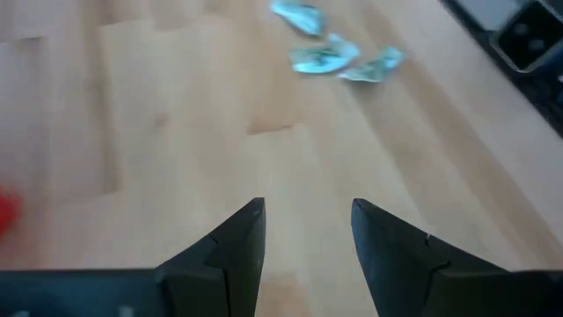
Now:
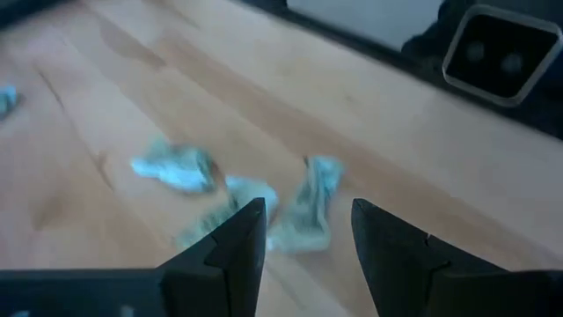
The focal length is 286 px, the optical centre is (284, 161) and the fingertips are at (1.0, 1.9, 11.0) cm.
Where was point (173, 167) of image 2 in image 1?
[300, 14]
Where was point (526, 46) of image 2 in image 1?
[548, 35]
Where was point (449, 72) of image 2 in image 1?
[497, 41]
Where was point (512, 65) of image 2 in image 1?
[536, 46]
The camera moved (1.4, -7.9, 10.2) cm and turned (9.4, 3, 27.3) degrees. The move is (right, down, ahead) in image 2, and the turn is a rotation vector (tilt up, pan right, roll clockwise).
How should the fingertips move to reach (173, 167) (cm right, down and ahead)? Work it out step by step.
In image 1: (300, 14)
Lens distortion: small
Without the rotation = (300, 14) rotated by (-9.4, -3, -27.3) degrees = (231, 79)
Disparity in y = 79 - 167 = -88 px
Pixels from centre = 79 - 161 = -82 px
Depth = (focal length · move down - pixels from centre · move ahead) / disparity = (286 · (-7.9) - (-82) · 10.2) / (-88) = (-2259.4 - (-836.4)) / (-88) = -1423 / (-88) = 16.2 cm
Right of the camera = (x - centre x) · depth / focal length = (173 - 284) · 16.2 / 286 = -6.3 cm
Down from the camera = (y - centre y) · depth / focal length = (167 - 161) · 16.2 / 286 = 0.3 cm
Offset = (right, down, depth) - fingertips = (-6.3, 0.3, 16.2) - (1.0, 1.9, 11.0) = (-7.3, -1.6, 5.2) cm
Between the fingers? no
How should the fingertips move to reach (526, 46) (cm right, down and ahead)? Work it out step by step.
In image 1: (548, 35)
Lens distortion: small
Without the rotation = (548, 35) rotated by (-9.4, -3, -27.3) degrees = (437, 1)
Disparity in x = 437 - 526 = -89 px
Pixels from centre = 437 - 284 = 153 px
Depth = (focal length · move right - pixels from centre · move ahead) / disparity = (286 · 1.4 - 153 · 10.2) / (-89) = (400.4 - 1560.6) / (-89) = -1160.2 / (-89) = 13.0 cm
Right of the camera ≈ 11.2 cm
Down from the camera ≈ -5.3 cm
Offset = (right, down, depth) - fingertips = (11.2, -5.3, 13.0) - (1.0, 1.9, 11.0) = (10.2, -7.2, 2.0) cm
Between the fingers? no
